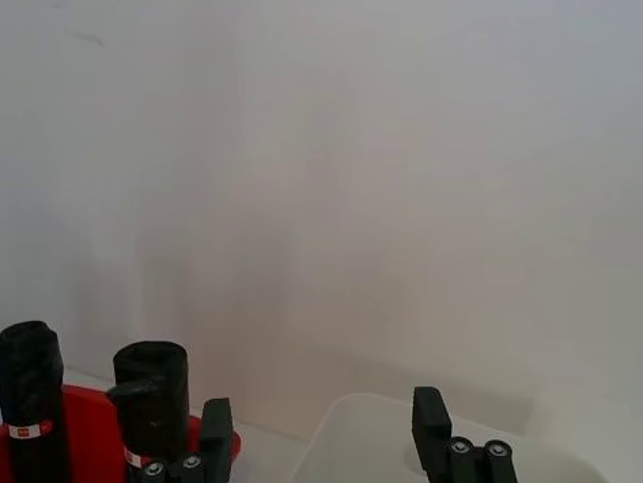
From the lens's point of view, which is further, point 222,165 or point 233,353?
point 233,353

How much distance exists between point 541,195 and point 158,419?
30.6cm

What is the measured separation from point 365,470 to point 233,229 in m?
0.228

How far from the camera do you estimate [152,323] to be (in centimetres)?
53.3

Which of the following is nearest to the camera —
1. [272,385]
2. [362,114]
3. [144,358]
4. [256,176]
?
[144,358]

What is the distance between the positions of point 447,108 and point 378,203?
0.089 m

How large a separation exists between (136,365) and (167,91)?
0.762 ft

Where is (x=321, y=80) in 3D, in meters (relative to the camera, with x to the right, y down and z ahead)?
(0.000, -0.122, 0.407)

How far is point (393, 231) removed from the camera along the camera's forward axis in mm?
429

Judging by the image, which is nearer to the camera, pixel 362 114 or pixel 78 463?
pixel 362 114

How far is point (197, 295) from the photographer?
505 millimetres

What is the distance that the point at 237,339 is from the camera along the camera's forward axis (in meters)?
0.509

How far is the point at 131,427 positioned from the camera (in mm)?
344

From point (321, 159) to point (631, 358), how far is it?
280mm

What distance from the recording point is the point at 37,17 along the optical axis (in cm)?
45.9

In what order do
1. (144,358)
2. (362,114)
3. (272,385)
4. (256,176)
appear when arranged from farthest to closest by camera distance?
(272,385) → (256,176) → (362,114) → (144,358)

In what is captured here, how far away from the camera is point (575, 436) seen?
0.437 meters

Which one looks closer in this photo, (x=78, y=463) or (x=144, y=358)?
(x=144, y=358)

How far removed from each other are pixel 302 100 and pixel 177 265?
0.199 metres

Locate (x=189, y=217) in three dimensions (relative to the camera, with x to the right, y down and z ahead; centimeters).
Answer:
(-11.9, -2.2, 48.0)

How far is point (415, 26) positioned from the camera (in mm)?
376

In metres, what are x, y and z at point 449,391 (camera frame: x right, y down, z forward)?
(0.109, 0.128, 0.459)

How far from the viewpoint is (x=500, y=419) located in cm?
45.3
